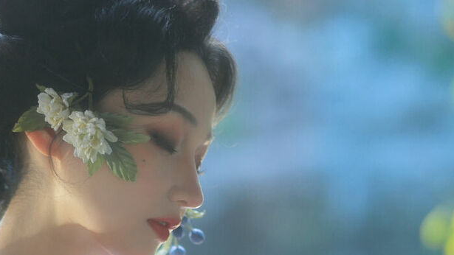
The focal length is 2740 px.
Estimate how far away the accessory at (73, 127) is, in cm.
226.0
